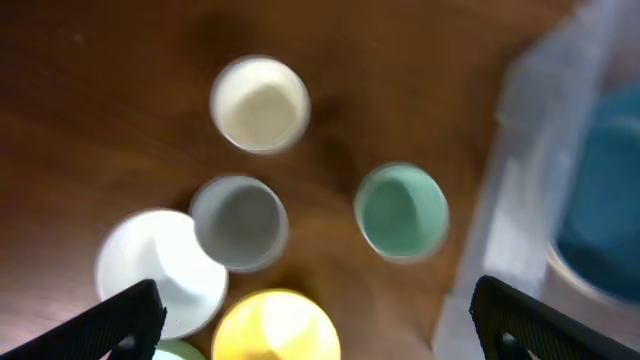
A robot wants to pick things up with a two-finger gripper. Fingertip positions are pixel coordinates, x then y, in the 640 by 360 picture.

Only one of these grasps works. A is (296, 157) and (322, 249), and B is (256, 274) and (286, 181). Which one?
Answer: B

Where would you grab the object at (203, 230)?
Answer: [[220, 177], [268, 264]]

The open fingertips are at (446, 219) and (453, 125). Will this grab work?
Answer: No

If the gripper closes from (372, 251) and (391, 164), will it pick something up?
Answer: Yes

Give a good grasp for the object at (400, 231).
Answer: [[409, 261], [421, 166]]

